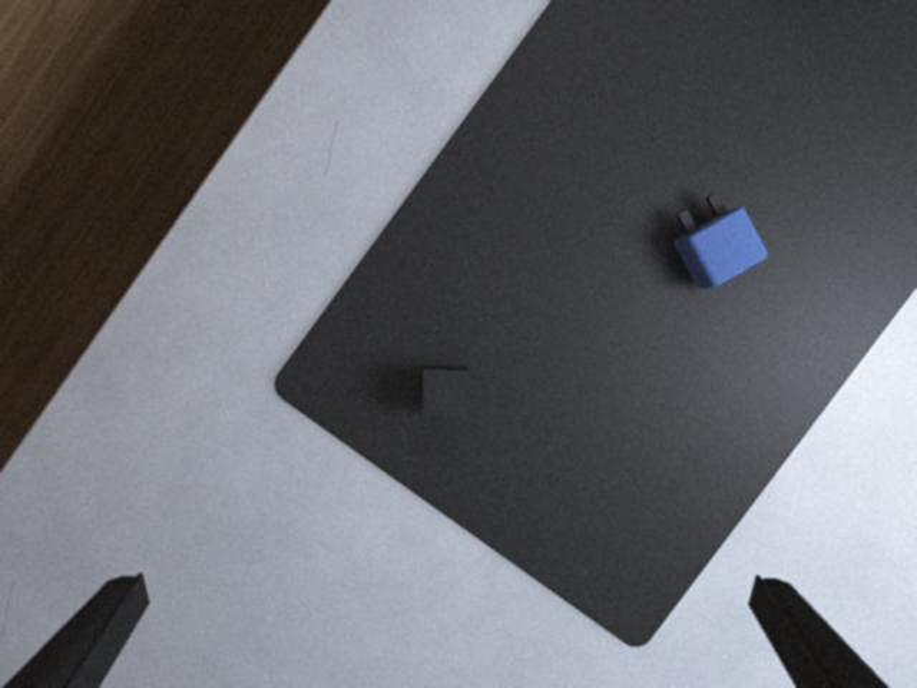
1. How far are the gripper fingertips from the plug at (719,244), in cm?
Around 33.3 centimeters, I'd say.
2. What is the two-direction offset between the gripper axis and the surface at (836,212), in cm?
Move 25.6 centimeters to the right and 0.5 centimeters up to align with the surface at (836,212).
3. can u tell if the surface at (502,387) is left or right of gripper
Right, I think.
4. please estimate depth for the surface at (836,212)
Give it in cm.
Roughly 39.6 centimeters.
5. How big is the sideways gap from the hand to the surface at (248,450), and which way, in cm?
Best guess: 13.6 centimeters to the left.
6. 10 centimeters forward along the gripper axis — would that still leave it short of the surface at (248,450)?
yes
